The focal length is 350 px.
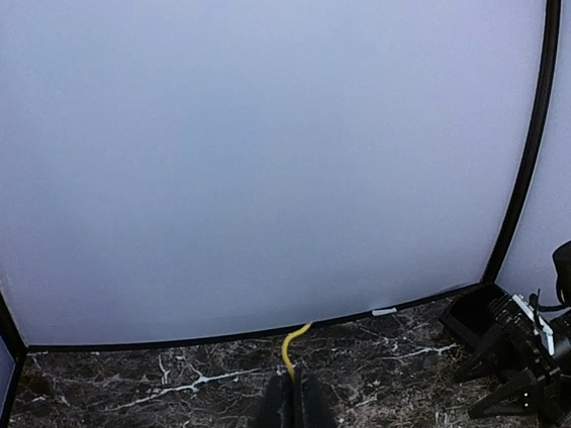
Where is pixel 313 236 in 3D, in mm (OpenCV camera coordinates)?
(52, 42, 641)

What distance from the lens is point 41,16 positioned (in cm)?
34.5

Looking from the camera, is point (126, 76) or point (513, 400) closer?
point (513, 400)

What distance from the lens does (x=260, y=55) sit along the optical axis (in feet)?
1.55

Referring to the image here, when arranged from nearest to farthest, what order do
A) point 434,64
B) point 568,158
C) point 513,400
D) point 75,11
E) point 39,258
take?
point 513,400
point 75,11
point 39,258
point 434,64
point 568,158

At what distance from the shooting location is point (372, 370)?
1.939 feet

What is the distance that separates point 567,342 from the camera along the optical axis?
0.882 feet

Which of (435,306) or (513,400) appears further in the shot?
(435,306)

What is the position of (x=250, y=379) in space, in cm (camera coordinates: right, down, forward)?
(-6.2, 29.1, 56.2)

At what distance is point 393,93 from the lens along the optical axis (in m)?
0.56

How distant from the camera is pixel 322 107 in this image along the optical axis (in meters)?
0.54

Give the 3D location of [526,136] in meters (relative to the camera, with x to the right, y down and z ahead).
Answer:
(0.614, -0.193, 0.723)

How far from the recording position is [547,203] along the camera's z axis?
701 millimetres

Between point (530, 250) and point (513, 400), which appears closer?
point (513, 400)

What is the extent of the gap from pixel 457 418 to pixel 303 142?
0.55 metres

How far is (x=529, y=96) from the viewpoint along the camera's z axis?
0.67 metres

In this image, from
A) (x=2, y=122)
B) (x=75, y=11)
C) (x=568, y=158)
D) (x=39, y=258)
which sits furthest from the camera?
(x=568, y=158)

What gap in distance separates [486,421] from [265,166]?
0.60m

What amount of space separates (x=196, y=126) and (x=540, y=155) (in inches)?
31.92

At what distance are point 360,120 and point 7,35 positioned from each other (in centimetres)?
58.2

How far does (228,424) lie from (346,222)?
1.360ft

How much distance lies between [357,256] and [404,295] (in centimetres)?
21.0

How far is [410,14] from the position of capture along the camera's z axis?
1.664ft
